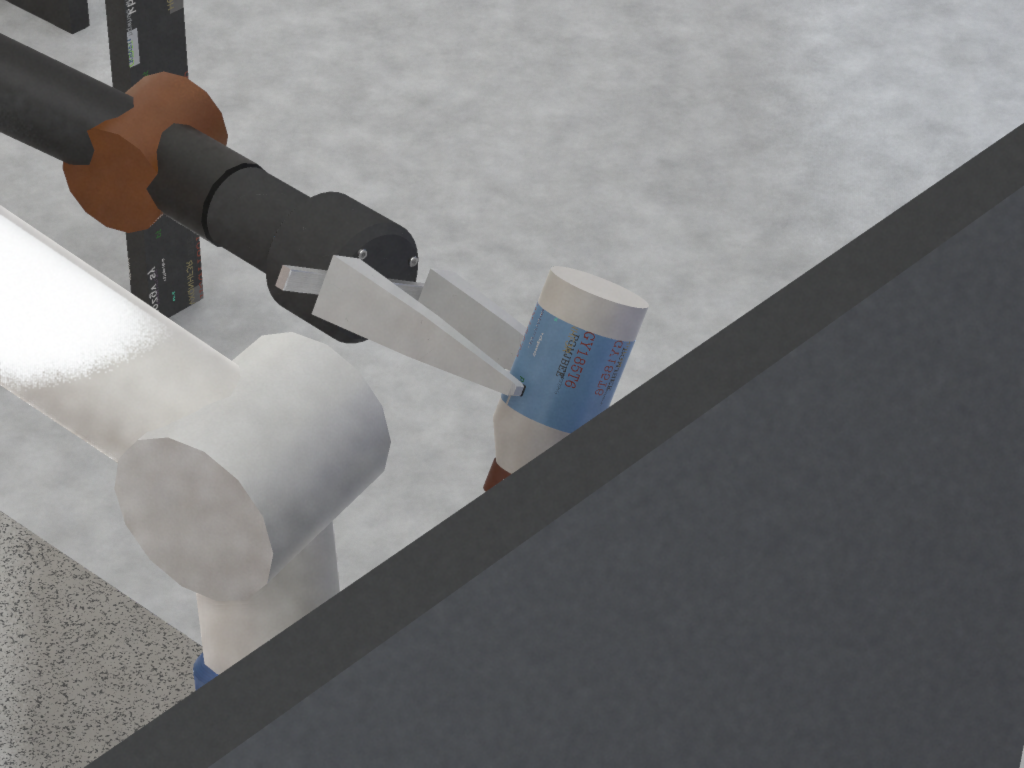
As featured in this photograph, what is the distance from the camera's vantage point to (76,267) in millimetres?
865

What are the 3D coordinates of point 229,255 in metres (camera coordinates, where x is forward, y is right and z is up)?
(3.115, -0.345, 0.157)

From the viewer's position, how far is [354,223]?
1.12 meters

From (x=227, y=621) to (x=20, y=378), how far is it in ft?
0.36

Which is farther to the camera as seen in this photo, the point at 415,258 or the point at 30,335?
the point at 415,258

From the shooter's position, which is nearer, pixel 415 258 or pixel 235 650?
pixel 235 650

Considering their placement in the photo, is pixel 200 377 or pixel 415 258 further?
pixel 415 258

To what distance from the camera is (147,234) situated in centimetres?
291.2

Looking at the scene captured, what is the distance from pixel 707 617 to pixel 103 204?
587 millimetres

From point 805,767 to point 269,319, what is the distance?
2235 millimetres

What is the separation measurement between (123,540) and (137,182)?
1.51 metres

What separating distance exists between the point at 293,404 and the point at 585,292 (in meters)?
0.20

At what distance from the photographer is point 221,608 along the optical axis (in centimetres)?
88.1

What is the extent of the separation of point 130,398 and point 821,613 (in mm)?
245

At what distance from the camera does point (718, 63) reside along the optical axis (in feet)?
11.54

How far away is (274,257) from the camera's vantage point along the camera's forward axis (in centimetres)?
113.6

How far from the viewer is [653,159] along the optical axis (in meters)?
3.31

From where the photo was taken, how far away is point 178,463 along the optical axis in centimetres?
85.1

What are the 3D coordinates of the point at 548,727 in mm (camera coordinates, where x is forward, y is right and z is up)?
(671, 10, -90)

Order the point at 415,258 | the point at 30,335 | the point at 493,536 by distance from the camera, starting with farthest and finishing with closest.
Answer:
the point at 415,258 > the point at 30,335 > the point at 493,536

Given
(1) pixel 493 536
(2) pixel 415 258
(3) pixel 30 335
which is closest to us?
(1) pixel 493 536

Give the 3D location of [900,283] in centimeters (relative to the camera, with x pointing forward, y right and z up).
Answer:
(72.2, 11.0, 2.8)

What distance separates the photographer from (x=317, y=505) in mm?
866
